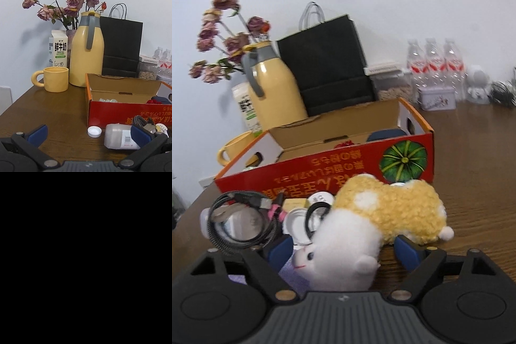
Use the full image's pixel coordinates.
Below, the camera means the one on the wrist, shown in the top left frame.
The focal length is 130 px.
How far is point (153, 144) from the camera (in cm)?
7.5
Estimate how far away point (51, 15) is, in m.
0.478
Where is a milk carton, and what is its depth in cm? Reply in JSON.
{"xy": [58, 49], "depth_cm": 55.8}
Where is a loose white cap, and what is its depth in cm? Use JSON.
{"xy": [94, 131], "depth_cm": 26.7}
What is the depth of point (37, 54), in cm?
74.2
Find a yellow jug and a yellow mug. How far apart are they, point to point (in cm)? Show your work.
Yellow jug: pixel (87, 53), depth ≈ 47.5 cm
Yellow mug: pixel (55, 79), depth ≈ 44.2 cm
Gap across the image ≈ 15.2 cm
Depth gap = 47.5 − 44.2 = 3.3 cm
Straight-line distance = √(gap across the image² + depth gap²) = √(15.2² + 3.3²) = 15.6 cm
